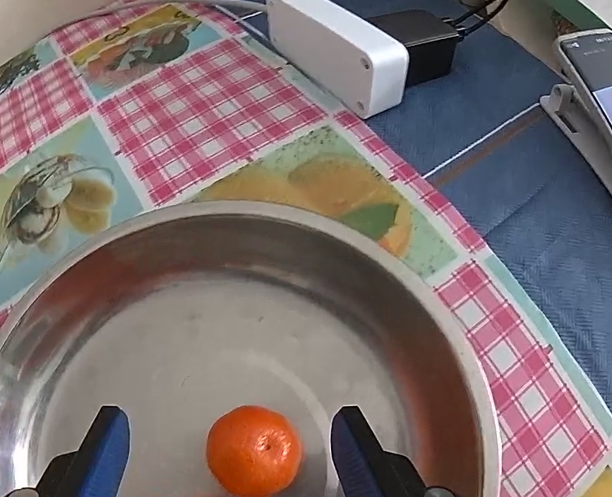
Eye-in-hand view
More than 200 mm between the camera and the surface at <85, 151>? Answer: yes
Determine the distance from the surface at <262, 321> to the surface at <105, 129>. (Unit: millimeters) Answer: About 187 mm.
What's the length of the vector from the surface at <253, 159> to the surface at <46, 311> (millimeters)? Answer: Straight line: 144 mm.
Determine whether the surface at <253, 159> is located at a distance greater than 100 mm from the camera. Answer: yes
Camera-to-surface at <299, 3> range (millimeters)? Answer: I'd say 265 mm.
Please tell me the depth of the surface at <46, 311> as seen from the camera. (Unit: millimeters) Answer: 181 mm or so.
